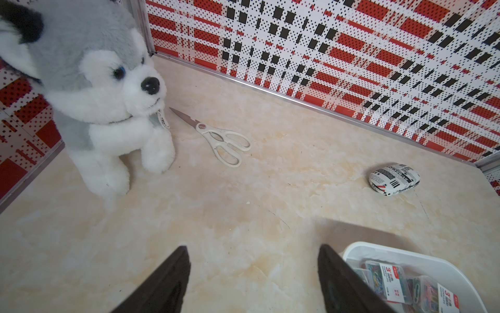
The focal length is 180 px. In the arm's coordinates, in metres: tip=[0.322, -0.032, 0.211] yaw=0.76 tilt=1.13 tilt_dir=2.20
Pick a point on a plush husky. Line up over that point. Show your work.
Plush husky: at (73, 43)
Going straight down, the gripper lands at: (215, 279)
Error right in the image ≈ -0.150 m
Error up in the image ≈ 0.134 m
Image right, in the arm's axes = (cos(yaw), sin(yaw)) = (cos(0.76), sin(0.76)) = (0.725, 0.689)
Image up, in the arm's axes = (-sin(yaw), cos(yaw)) = (-0.689, 0.725)
Move = error right × image right + error up × image up = -0.150 × (0.725, 0.689) + 0.134 × (-0.689, 0.725) = (-0.201, -0.006) m
Goal = tip + move = (0.322, -0.032) + (-0.201, -0.006) = (0.121, -0.038) m
Length of the move = √((-0.201)² + (-0.006)²) = 0.201 m
Lined up before moving (within 0.02 m)? 0.201 ≥ 0.02, so no
